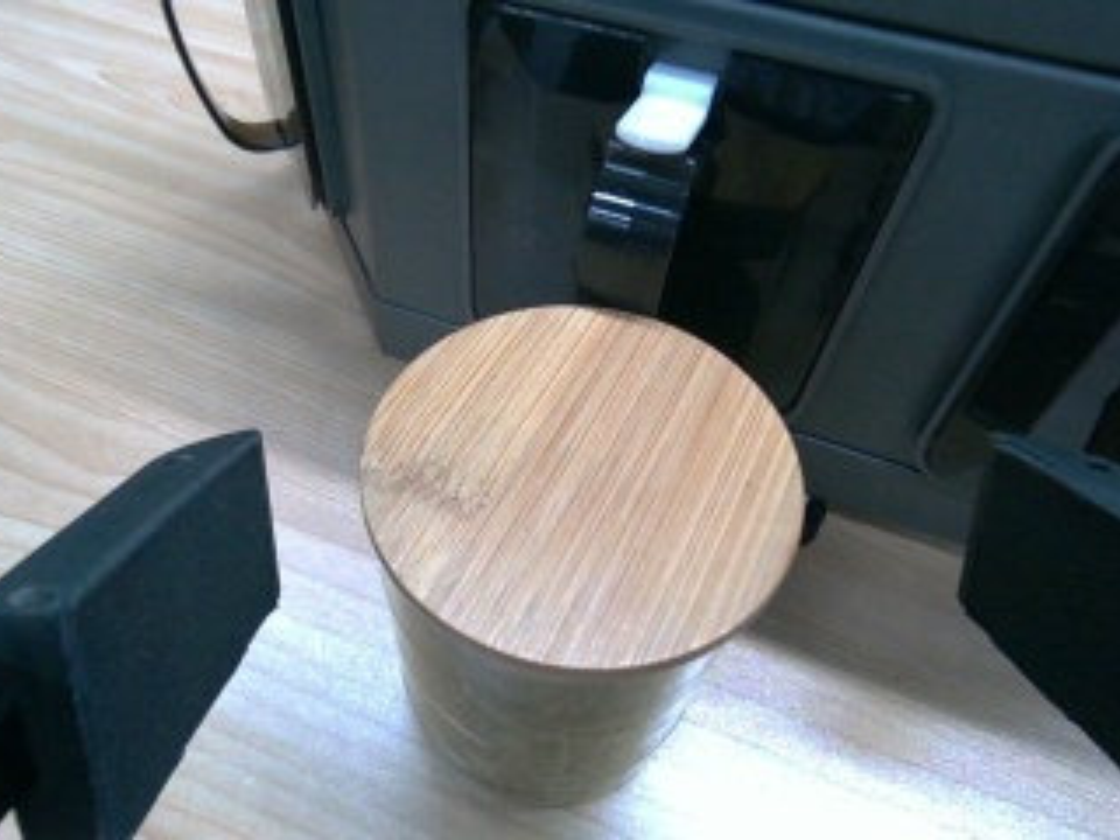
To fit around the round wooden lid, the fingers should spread 0.066 m.
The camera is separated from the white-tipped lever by 0.124 m.
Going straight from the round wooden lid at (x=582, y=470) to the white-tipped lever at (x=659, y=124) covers 0.058 m.
